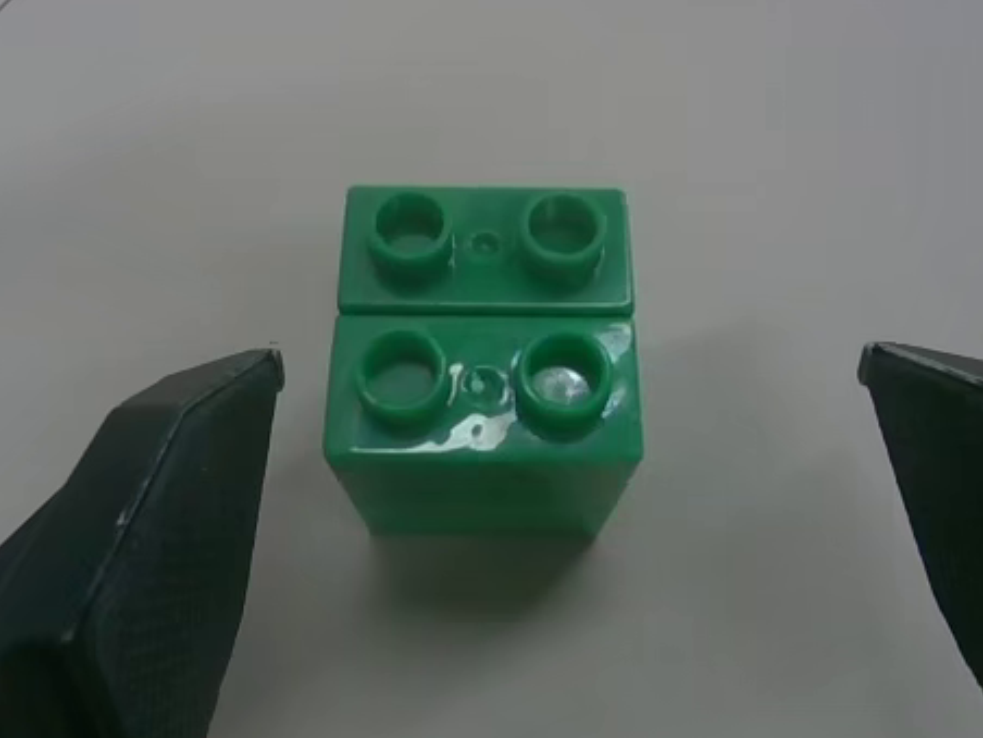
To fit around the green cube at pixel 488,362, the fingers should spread 3 cm.
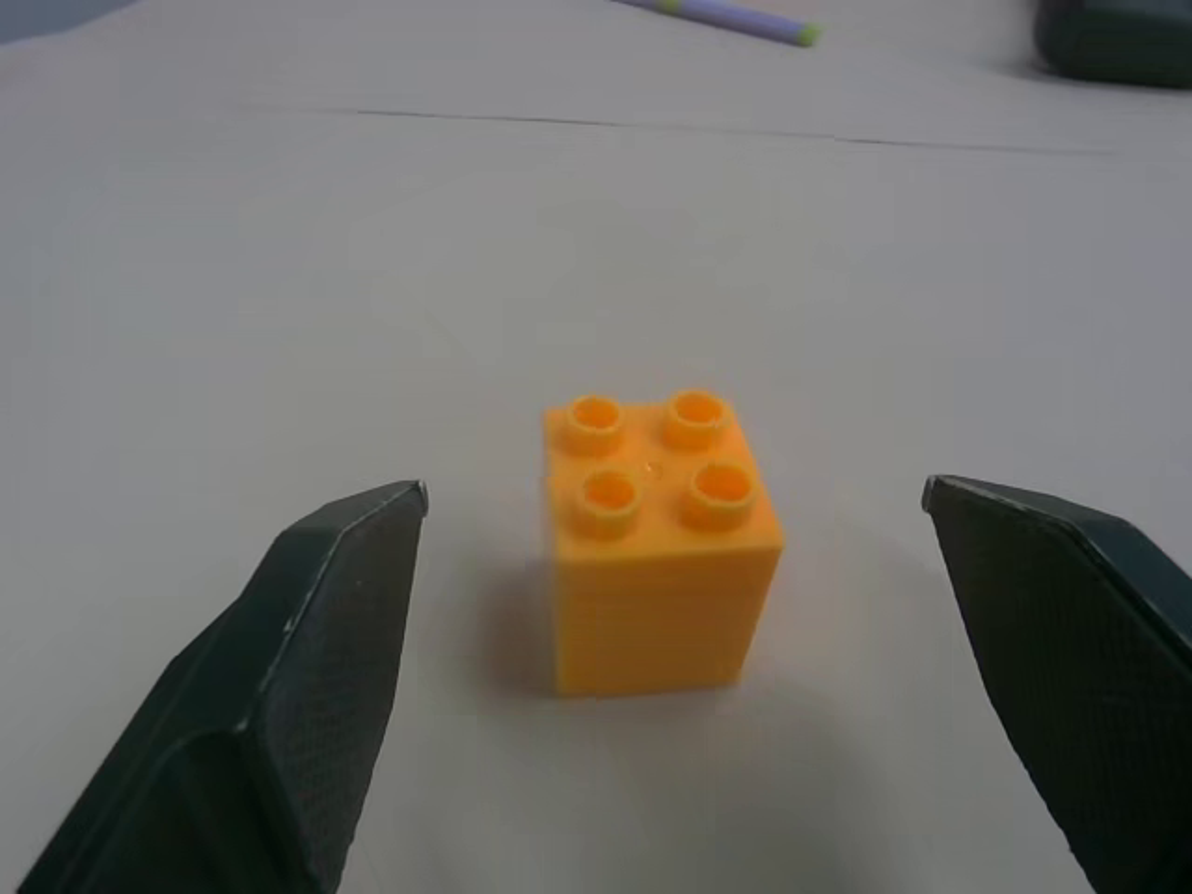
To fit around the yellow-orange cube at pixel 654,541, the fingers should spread 3 cm.
